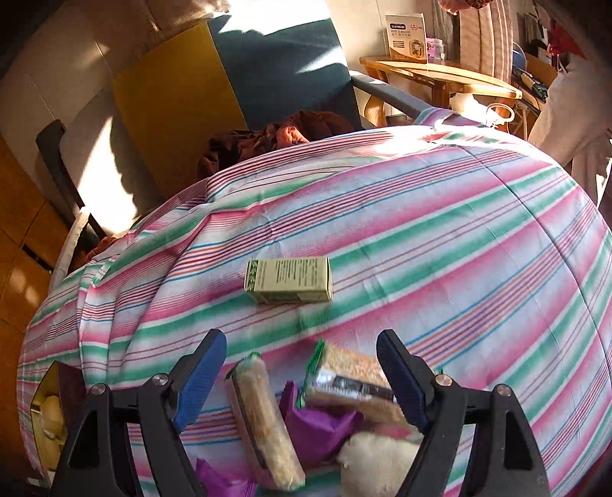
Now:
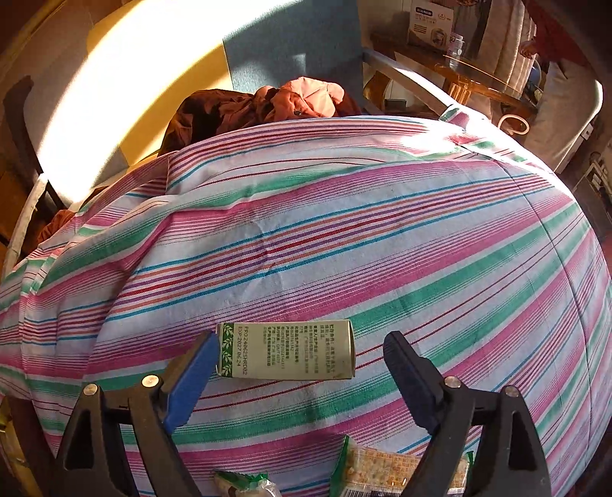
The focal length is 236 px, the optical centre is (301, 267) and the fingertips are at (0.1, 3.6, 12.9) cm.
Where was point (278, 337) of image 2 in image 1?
[284, 266]
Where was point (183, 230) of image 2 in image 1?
[218, 224]
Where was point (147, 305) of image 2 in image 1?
[194, 272]
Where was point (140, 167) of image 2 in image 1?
[184, 191]
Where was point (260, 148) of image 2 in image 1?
[266, 169]
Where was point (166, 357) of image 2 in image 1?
[206, 301]
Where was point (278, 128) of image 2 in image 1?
[276, 155]
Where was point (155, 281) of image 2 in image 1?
[200, 256]
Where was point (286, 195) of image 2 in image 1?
[285, 197]
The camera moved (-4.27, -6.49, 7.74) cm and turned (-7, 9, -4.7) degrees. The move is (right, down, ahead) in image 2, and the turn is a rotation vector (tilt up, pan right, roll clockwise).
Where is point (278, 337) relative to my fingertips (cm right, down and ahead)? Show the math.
Same point in image 1: (284, 266)
Lens distortion: small
With the camera's turn undone = (284, 266) rotated by (7, -9, 4.7) degrees = (247, 234)
Parallax in y = 234 − 337 = -103 px
Pixels from centre = 234 − 267 = -33 px
Depth = (focal length × move down − pixels from centre × move ahead) / parallax = (236 × (-6.49) − (-33) × 7.74) / (-103) = (-1531.64 − (-255.42)) / (-103) = -1276.22 / (-103) = 12.4 cm
Right of the camera = (x − centre x) × depth / focal length = (278 − 301) × 12.4 / 236 = -1.2 cm
Down from the camera = (y − centre y) × depth / focal length = (337 − 267) × 12.4 / 236 = 3.7 cm
Offset = (right, down, depth) − fingertips = (-1.2, 3.7, 12.4) − (0.1, 3.6, 12.9) = (-1.3, 0.1, -0.5) cm
Between the fingers? yes
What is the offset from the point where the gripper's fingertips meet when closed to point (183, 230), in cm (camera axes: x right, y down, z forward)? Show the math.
Same point in image 1: (218, 224)
Lens distortion: significant, but it mostly cancels in the depth
With the camera's turn undone = (218, 224) rotated by (7, -9, 4.7) degrees = (175, 180)
Parallax in y = 180 − 230 = -50 px
Pixels from centre = 180 − 267 = -87 px
Depth = (focal length × move down − pixels from centre × move ahead) / parallax = (236 × (-6.49) − (-87) × 7.74) / (-50) = (-1531.64 − (-673.38)) / (-50) = -858.26 / (-50) = 17.2 cm
Right of the camera ≈ -9.6 cm
Down from the camera ≈ -3.0 cm
Offset = (right, down, depth) − fingertips = (-9.6, -3.0, 17.2) − (0.1, 3.6, 12.9) = (-9.7, -6.6, 4.3) cm
Between the fingers? no
